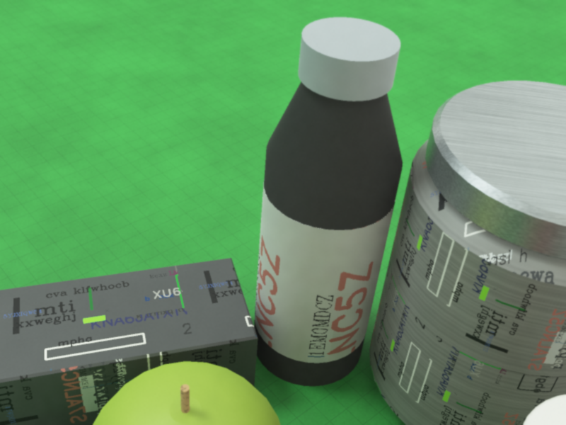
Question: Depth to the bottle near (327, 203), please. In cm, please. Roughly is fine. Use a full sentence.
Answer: The distance from the camera to the bottle near (327, 203) is 22 centimetres.

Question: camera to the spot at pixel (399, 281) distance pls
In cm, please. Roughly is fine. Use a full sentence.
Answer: In this image, the depth of the spot at pixel (399, 281) is roughly 24 centimetres.

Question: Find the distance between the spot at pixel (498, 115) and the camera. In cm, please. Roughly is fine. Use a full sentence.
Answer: The camera depth at the spot at pixel (498, 115) is 23 centimetres.

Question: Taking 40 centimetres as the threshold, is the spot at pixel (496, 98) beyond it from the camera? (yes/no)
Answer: no

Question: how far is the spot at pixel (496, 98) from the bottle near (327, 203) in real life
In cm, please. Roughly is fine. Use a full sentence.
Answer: The distance separating the bottle near (327, 203) and the spot at pixel (496, 98) is roughly 7 centimetres.

